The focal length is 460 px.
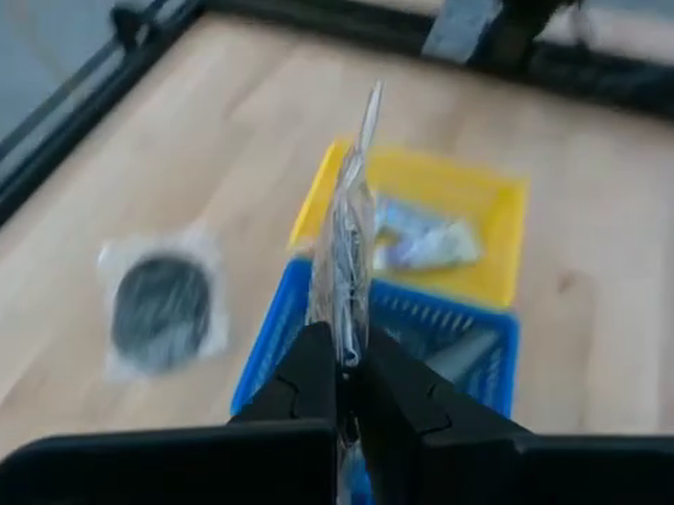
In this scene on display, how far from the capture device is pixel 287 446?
35 millimetres

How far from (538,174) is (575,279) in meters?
0.108

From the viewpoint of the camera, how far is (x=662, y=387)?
0.327m

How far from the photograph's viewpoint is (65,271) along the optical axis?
1.174 feet

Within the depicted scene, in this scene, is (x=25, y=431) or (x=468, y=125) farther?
(x=468, y=125)

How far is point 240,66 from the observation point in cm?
49.9

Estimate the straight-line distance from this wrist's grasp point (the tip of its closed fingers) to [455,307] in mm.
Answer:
199

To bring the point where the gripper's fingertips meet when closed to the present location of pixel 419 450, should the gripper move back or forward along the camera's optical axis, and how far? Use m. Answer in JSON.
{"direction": "back", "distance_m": 0.050}

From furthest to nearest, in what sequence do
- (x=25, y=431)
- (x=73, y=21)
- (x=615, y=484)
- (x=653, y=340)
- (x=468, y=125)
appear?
(x=73, y=21), (x=468, y=125), (x=653, y=340), (x=25, y=431), (x=615, y=484)

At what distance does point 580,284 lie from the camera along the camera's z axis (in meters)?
0.369

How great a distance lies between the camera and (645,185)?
1.387ft

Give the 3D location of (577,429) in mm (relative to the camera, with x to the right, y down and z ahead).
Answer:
(158, 118, 310)

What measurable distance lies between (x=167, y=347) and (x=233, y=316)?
0.174ft

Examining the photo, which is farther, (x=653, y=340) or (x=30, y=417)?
(x=653, y=340)

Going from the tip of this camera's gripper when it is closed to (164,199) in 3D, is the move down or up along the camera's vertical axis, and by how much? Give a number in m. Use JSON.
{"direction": "up", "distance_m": 0.068}

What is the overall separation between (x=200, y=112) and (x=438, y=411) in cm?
45.5

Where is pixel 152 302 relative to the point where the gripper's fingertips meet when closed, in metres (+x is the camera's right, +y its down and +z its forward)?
(-0.142, 0.018, 0.224)

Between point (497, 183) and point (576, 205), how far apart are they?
10.3 cm

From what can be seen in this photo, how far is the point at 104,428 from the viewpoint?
0.297 metres

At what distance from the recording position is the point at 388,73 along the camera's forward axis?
19.51 inches

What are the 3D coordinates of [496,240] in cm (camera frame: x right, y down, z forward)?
(12.0, -0.9, 35.6)

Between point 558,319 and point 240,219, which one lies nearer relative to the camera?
point 558,319

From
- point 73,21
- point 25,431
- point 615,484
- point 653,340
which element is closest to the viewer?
point 615,484

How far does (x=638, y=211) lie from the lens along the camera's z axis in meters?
0.408

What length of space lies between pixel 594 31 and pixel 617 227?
0.863ft

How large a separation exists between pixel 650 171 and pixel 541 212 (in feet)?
0.386

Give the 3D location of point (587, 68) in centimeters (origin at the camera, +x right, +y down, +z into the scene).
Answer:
(25.1, -18.6, 47.7)
